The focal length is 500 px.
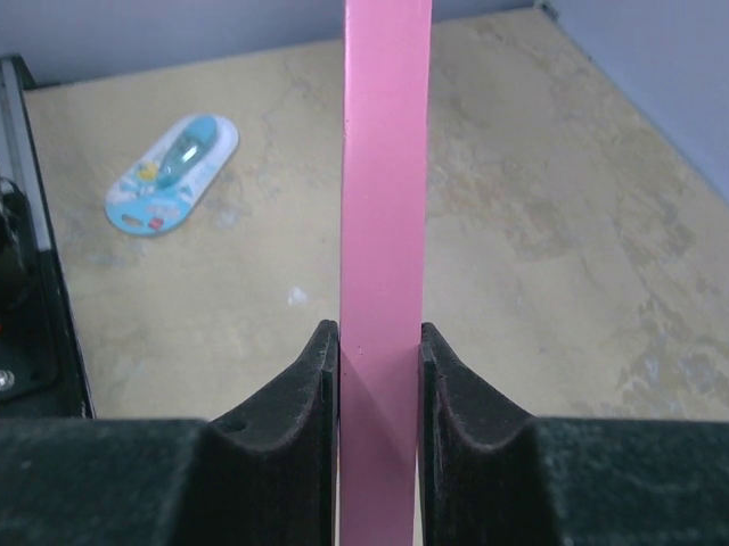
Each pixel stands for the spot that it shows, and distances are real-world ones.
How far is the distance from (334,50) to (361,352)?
605 millimetres

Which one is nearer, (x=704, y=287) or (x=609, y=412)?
(x=609, y=412)

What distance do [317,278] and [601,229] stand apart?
1.048ft

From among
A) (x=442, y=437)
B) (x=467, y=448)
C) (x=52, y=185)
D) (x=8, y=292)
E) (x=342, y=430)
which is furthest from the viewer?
(x=52, y=185)

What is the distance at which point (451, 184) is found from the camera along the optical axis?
1.788 ft

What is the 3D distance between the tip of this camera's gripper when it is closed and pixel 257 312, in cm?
31.1

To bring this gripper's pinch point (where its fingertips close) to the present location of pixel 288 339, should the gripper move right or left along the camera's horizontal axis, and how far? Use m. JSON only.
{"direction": "left", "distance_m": 0.071}

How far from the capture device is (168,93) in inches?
22.38

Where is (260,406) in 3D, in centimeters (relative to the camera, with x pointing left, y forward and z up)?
(1.8, 8.5, -2.3)

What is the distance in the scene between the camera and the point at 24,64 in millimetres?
572

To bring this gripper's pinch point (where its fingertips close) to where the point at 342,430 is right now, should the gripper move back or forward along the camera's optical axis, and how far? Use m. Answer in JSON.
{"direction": "back", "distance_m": 0.029}

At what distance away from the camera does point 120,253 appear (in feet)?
1.51

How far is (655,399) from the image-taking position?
43.9 centimetres

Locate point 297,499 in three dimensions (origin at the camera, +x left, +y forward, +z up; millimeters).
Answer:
(9, 66, -31)

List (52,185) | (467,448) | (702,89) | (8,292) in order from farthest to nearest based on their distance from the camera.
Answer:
(702,89)
(52,185)
(8,292)
(467,448)

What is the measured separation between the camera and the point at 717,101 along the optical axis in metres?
0.58

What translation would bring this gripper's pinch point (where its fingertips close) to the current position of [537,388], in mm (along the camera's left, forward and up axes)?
(-149, 284, -86)

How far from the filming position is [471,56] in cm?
66.9

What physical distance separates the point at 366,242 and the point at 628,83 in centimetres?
71.6

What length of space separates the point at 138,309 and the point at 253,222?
0.13 meters

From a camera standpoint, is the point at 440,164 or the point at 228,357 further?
the point at 440,164

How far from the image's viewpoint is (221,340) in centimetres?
42.7

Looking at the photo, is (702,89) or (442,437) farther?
(702,89)

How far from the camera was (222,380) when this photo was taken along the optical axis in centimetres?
40.9

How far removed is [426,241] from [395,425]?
15.44 inches

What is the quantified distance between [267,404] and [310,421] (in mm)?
11

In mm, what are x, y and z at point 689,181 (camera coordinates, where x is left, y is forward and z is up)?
(-403, 593, 114)
